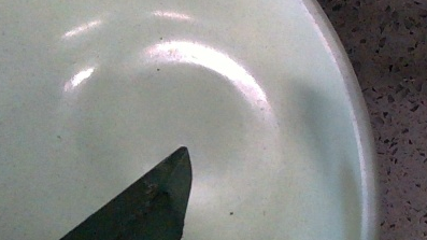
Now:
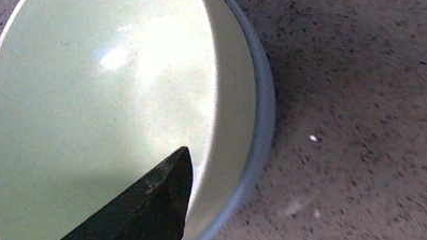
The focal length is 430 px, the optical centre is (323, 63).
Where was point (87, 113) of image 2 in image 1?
out of view
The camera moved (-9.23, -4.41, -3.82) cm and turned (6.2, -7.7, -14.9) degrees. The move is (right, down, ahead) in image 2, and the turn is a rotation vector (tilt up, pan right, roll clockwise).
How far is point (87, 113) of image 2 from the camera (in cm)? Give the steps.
Same point in image 1: out of view, so can't triangulate
Depth: about 22.5 cm
